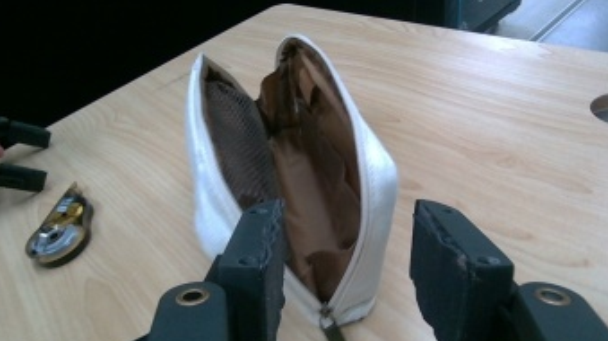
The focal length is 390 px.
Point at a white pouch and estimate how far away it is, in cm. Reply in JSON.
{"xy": [287, 146], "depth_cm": 36.0}
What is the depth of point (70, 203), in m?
0.356
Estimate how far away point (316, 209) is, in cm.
30.1
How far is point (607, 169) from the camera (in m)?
0.273
